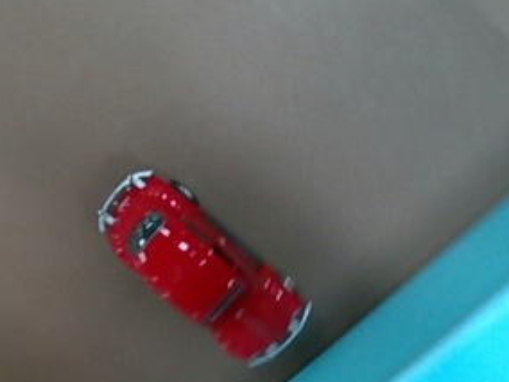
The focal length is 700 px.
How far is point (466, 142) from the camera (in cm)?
32.0
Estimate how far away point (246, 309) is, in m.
0.322
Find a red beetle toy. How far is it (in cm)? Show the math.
Position in the image: (156, 226)
Edges: (115, 189), (287, 343)
Size in the image = √((287 − 115)² + (343 − 189)²) = 231 px
Actual size ≈ 11.1 cm
Distance from the camera = focal length × actual size ÷ size in the image = 700 × 11.1 ÷ 231 = 33.6 cm
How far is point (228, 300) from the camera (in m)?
0.319
